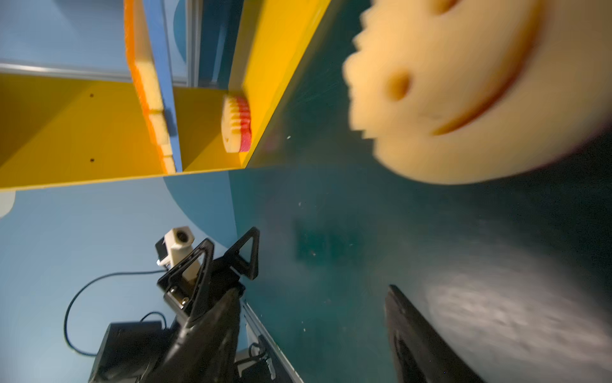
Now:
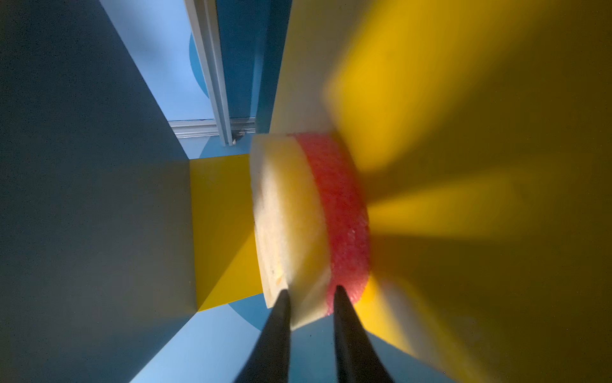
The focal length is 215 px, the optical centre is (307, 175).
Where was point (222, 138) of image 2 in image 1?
hidden
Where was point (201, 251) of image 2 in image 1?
[184, 139]
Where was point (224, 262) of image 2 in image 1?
[200, 147]
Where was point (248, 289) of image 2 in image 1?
[215, 165]
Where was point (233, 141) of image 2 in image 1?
hidden
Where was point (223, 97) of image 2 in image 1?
[197, 51]
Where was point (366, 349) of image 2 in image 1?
on the gripper
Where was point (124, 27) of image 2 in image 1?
out of view
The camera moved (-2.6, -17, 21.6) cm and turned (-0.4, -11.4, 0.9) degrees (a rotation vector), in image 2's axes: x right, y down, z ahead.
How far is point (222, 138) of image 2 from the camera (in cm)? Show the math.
Match in image 1: hidden, so can't triangulate
Depth by eye: about 56.4 cm
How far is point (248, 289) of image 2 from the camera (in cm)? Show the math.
Match in image 1: (215, 165)
Lens distortion: small, but non-square pixels can throw off triangulation
Depth by eye: about 29.6 cm
